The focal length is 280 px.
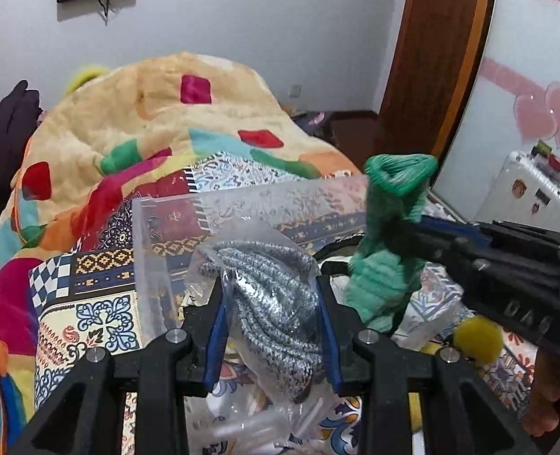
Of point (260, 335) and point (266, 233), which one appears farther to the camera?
point (266, 233)

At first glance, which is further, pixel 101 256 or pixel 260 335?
pixel 101 256

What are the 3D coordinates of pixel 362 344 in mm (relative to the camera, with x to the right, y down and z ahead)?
(24, 34, 72)

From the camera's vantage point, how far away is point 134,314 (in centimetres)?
18.6

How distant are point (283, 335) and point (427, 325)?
176 mm

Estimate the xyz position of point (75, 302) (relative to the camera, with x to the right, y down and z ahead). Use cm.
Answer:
(-17.1, 6.6, 17.8)

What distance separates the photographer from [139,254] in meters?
0.14

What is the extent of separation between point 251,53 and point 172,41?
0.48 meters

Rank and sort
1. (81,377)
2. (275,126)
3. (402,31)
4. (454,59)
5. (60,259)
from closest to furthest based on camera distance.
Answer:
(81,377) < (60,259) < (275,126) < (454,59) < (402,31)

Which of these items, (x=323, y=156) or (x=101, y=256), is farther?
(x=323, y=156)

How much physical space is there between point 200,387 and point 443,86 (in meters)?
2.09

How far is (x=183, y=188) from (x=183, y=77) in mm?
457

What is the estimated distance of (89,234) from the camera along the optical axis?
0.34 meters

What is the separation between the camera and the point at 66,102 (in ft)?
1.67

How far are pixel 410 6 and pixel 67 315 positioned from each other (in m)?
2.41

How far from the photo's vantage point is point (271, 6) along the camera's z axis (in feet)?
3.92

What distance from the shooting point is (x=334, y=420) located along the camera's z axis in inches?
5.74

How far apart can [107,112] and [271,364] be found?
0.67 m

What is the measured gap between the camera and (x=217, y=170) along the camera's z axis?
33.1 cm

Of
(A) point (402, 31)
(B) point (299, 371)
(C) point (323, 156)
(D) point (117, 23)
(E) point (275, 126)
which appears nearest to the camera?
(B) point (299, 371)

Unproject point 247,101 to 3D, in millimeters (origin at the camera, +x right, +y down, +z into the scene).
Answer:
(-89, -346, 697)

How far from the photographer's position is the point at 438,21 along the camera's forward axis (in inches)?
49.72

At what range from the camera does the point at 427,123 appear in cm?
171.1
